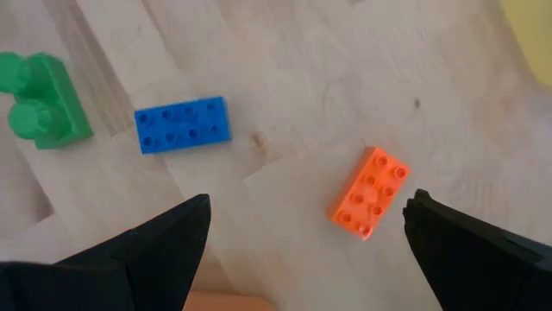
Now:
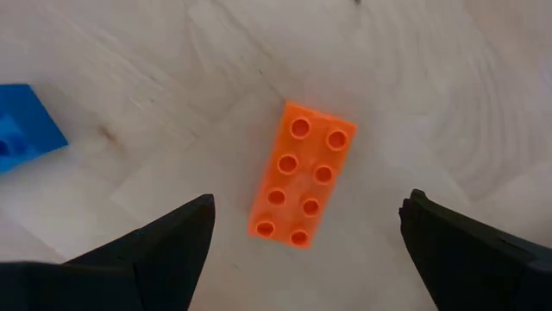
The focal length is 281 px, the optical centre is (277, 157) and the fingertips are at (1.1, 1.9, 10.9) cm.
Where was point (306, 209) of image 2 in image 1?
[374, 210]
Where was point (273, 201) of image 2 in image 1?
[356, 201]
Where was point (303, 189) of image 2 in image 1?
[375, 197]
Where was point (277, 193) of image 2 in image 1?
[359, 196]
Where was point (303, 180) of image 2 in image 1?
[376, 192]
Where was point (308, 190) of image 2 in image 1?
[378, 199]
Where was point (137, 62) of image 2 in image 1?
[290, 104]
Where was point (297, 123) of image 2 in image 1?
[380, 158]
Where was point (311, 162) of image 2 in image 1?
[383, 182]
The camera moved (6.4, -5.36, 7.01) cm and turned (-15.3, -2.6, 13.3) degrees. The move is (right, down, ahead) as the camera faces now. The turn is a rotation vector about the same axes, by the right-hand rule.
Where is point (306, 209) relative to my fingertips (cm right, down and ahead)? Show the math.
In image 1: (374, 210)
Lens distortion: small
Corrected for the turn = (374, 210) rotated by (15.3, 2.6, -13.3) degrees = (389, 110)
Shift in y = 110 - 209 = -99 px
Pixels from centre = 110 - 157 = -47 px
Depth = (focal length * move down - pixels from centre * move ahead) / shift = (281 * (-5.36) - (-47) * 7.01) / (-99) = (-1506.16 - (-329.47)) / (-99) = -1176.69 / (-99) = 11.9 cm
Right of the camera = (x - centre x) * depth / focal length = (306 - 277) * 11.9 / 281 = 1.2 cm
Down from the camera = (y - centre y) * depth / focal length = (209 - 157) * 11.9 / 281 = 2.2 cm
Offset = (right, down, depth) - fingertips = (1.2, 2.2, 11.9) - (1.1, 1.9, 10.9) = (0.1, 0.3, 1.0) cm
Would closing now pinch that exact spot? maybe
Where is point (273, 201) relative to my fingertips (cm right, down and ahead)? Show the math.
In image 1: (356, 201)
Lens distortion: small
Corrected for the turn = (356, 201) rotated by (15.3, 2.6, -13.3) degrees = (370, 105)
Shift in x = 370 - 273 = 97 px
Pixels from centre = 370 - 277 = 93 px
Depth = (focal length * move right - pixels from centre * move ahead) / shift = (281 * 6.4 - 93 * 7.01) / 97 = (1798.4 - 651.93) / 97 = 1146.47 / 97 = 11.8 cm
Right of the camera = (x - centre x) * depth / focal length = (273 - 277) * 11.8 / 281 = -0.2 cm
Down from the camera = (y - centre y) * depth / focal length = (201 - 157) * 11.8 / 281 = 1.8 cm
Offset = (right, down, depth) - fingertips = (-0.2, 1.8, 11.8) - (1.1, 1.9, 10.9) = (-1.3, -0.1, 0.9) cm
Would closing now pinch that exact spot? maybe
